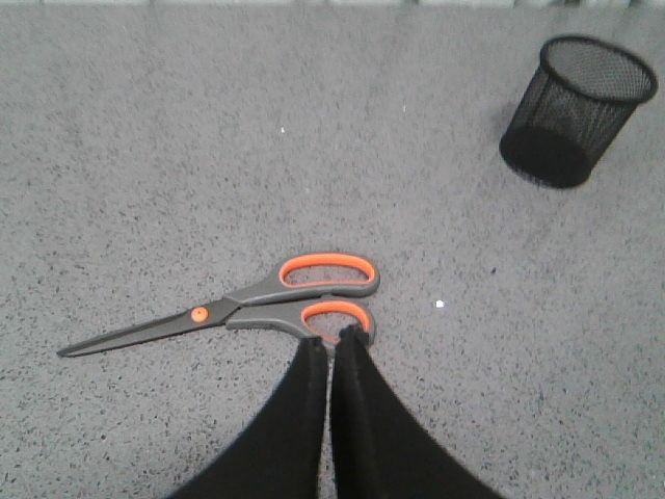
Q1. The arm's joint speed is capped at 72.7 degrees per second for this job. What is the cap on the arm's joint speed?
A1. 72.7 degrees per second

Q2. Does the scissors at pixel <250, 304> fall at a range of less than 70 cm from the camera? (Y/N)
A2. Y

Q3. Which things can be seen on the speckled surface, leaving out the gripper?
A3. A pair of grey and orange scissors and a black mesh cup are on the surface.

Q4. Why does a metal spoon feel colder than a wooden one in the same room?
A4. Metal conducts heat away from your hand faster than wood does.

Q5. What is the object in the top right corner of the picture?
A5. A black mesh cup

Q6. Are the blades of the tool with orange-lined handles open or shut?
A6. Shut

